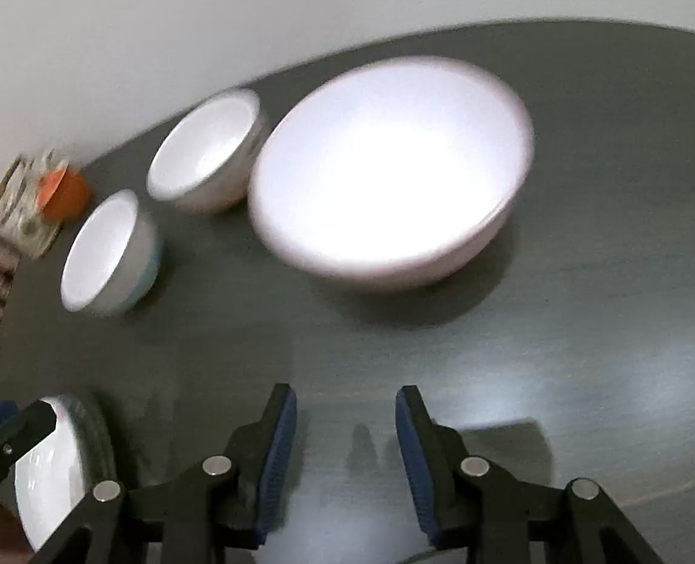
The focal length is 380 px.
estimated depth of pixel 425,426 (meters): 0.09
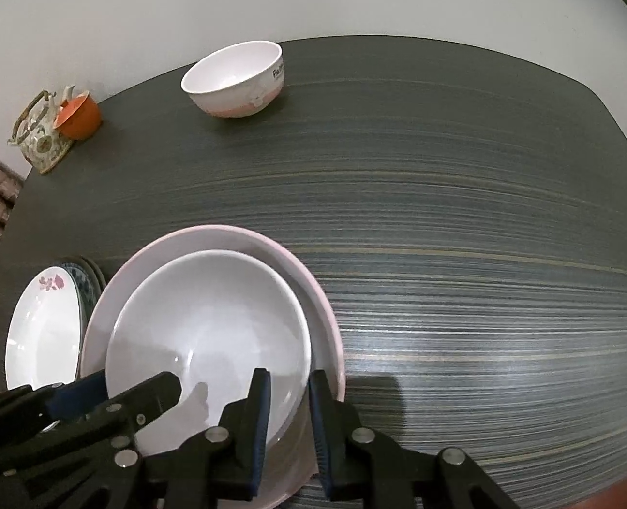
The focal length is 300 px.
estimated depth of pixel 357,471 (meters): 0.06
